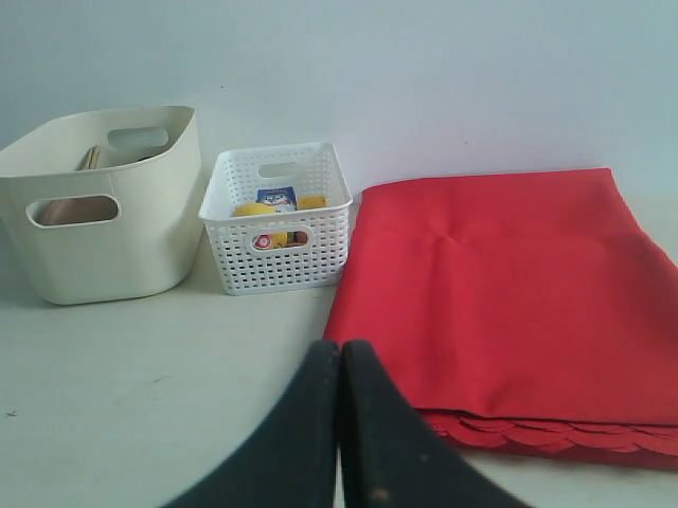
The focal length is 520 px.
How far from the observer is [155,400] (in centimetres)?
39.2

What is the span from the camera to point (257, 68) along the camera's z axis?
0.634m

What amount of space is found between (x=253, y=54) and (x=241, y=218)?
0.827ft

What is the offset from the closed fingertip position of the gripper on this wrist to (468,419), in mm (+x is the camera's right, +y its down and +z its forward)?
(87, 92, 234)

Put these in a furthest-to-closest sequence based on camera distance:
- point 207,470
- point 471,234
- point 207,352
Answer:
point 471,234 > point 207,352 > point 207,470

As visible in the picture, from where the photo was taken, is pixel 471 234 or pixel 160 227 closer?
pixel 160 227

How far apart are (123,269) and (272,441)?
47.3 cm

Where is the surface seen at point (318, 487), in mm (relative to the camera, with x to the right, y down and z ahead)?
(-2, 31, 64)

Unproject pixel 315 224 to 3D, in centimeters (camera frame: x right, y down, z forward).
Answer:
(-2.0, -0.8, 48.2)

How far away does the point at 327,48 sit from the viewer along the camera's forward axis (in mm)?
614

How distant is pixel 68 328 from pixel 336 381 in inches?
17.92

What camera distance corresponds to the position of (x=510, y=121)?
63.9 cm

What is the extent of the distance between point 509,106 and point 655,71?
0.160m

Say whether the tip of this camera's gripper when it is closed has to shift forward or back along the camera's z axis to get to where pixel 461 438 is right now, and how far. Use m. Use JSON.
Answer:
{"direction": "forward", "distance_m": 0.222}

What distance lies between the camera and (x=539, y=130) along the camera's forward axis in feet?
2.106

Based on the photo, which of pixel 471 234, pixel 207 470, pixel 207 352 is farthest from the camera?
pixel 471 234

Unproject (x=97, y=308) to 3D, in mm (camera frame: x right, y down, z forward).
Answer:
(-230, 72, 506)

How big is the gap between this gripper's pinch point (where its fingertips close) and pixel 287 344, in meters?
0.331

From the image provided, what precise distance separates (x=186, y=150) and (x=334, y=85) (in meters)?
0.196

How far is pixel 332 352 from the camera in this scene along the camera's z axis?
0.107 meters

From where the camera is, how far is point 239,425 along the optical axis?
0.365 m

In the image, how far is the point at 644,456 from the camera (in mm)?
323

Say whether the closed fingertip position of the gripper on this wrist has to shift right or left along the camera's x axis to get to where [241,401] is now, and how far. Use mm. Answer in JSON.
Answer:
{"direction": "left", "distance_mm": 72}

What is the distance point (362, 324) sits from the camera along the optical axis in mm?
448

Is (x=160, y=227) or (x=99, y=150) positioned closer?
(x=160, y=227)

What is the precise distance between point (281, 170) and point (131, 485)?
0.427 meters

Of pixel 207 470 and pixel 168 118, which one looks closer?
pixel 207 470
